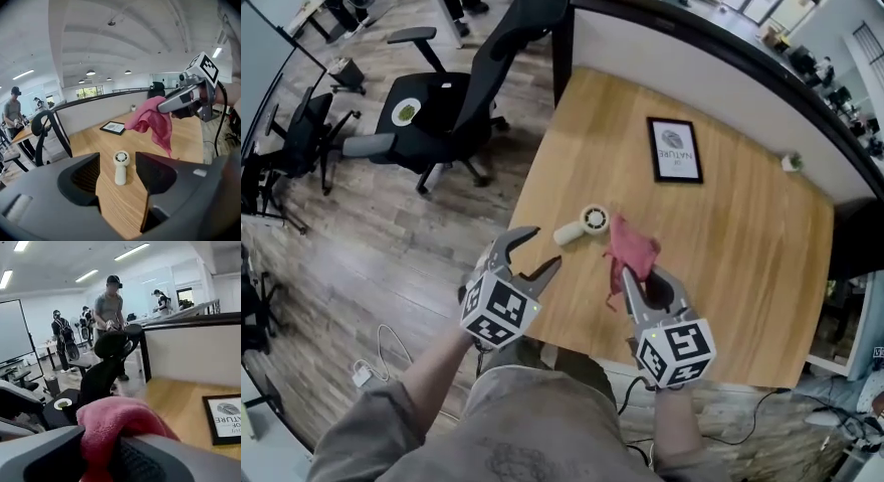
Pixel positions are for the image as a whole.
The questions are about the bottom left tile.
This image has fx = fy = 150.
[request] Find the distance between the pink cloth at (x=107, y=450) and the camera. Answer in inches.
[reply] about 3.5 inches
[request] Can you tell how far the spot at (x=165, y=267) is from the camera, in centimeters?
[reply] about 424.7 centimeters
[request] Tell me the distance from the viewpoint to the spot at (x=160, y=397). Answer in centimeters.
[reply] about 57.3 centimeters
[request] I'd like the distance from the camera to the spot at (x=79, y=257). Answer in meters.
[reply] about 4.685 meters
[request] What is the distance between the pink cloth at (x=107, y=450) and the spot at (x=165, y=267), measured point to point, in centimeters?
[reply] about 535.6 centimeters
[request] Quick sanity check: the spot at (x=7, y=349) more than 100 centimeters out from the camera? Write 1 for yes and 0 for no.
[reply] 1
